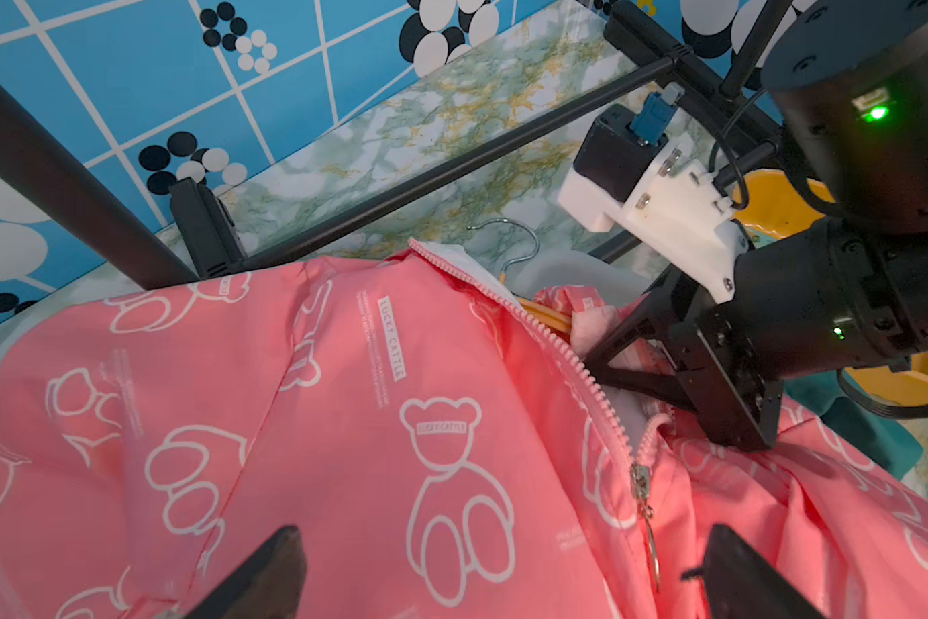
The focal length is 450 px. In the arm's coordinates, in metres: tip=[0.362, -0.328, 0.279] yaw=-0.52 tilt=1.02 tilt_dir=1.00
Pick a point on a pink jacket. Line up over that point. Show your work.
Pink jacket: at (386, 439)
Spot straight below the gripper: (479, 564)
Gap right in the image ≈ -0.039 m
Gap up in the image ≈ 0.044 m
Image right, in the arm's axes = (cos(yaw), sin(yaw)) = (cos(-0.52), sin(-0.52)) = (0.868, -0.497)
Image up, in the arm's axes = (-sin(yaw), cos(yaw)) = (0.497, 0.868)
Move = gap right × image right + gap up × image up = -0.039 × (0.868, -0.497) + 0.044 × (0.497, 0.868) = (-0.012, 0.058) m
Target = tip + move = (0.362, -0.328) + (-0.012, 0.058) = (0.350, -0.270) m
Length of the move = √((-0.012)² + 0.058²) = 0.059 m
Lined up before the move (within 0.02 m)? 0.059 ≥ 0.02, so no
